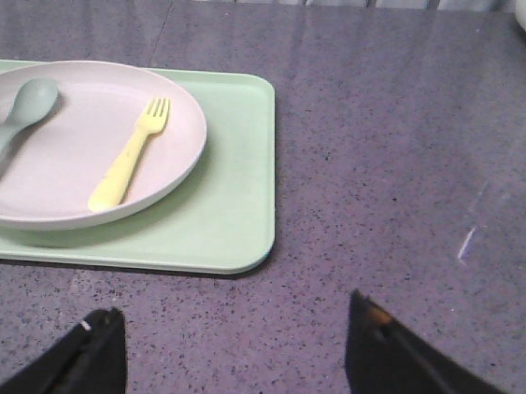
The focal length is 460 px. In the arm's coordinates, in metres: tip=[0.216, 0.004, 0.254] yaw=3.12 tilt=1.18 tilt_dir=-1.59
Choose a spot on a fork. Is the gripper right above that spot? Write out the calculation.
Fork: at (109, 191)
Going straight down, the gripper lands: below the image
Offset right in the image ≈ -0.095 m
Offset up in the image ≈ 0.208 m
Image right, in the arm's axes = (cos(yaw), sin(yaw)) = (cos(3.12), sin(3.12)) = (-1.000, 0.022)
Image up, in the arm's axes = (-sin(yaw), cos(yaw)) = (-0.022, -1.000)
Move = offset right × image right + offset up × image up = -0.095 × (-1.000, 0.022) + 0.208 × (-0.022, -1.000) = (0.090, -0.210) m
Goal = tip + move = (0.216, 0.004) + (0.090, -0.210) = (0.306, -0.206) m
Distance to move = √(0.090² + (-0.210)²) = 0.228 m
Lined up (within 0.02 m)? 0.228 ≥ 0.02, so no
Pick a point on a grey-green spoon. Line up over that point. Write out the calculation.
Grey-green spoon: at (36, 95)
Going straight down, the gripper lands: below the image
Offset right in the image ≈ -0.185 m
Offset up in the image ≈ 0.340 m
Image right, in the arm's axes = (cos(yaw), sin(yaw)) = (cos(3.12), sin(3.12)) = (-1.000, 0.022)
Image up, in the arm's axes = (-sin(yaw), cos(yaw)) = (-0.022, -1.000)
Move = offset right × image right + offset up × image up = -0.185 × (-1.000, 0.022) + 0.340 × (-0.022, -1.000) = (0.178, -0.344) m
Goal = tip + move = (0.216, 0.004) + (0.178, -0.344) = (0.394, -0.340) m
Distance to move = √(0.178² + (-0.344)²) = 0.387 m
Lined up already (within 0.02 m)? 0.387 ≥ 0.02, so no
